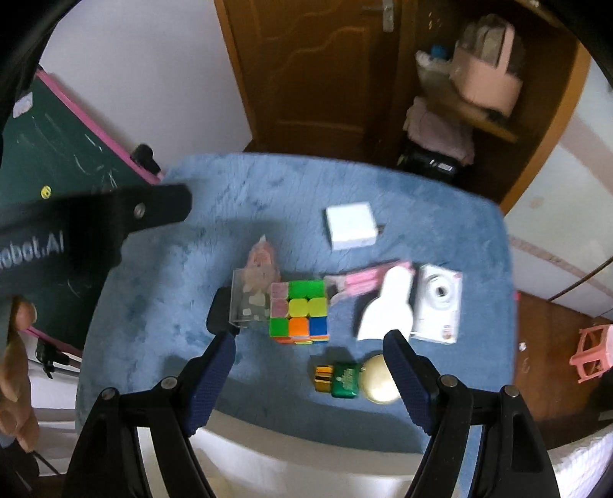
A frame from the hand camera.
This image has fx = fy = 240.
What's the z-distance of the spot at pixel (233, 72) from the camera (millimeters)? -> The camera is 884 millimeters from the spot at pixel (233, 72).
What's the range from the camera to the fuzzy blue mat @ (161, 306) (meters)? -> Maybe 0.284 meters.
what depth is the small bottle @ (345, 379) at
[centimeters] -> It's 20.1 centimeters away.
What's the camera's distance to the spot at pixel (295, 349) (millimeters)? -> About 251 millimeters.
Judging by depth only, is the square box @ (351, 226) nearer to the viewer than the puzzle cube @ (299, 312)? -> No
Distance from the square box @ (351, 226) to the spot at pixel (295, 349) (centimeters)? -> About 15.5 centimeters apart.
